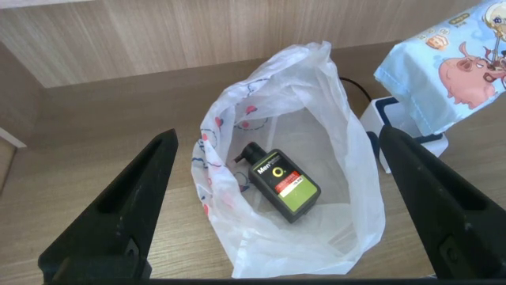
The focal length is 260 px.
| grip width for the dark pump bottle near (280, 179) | 61 mm. |
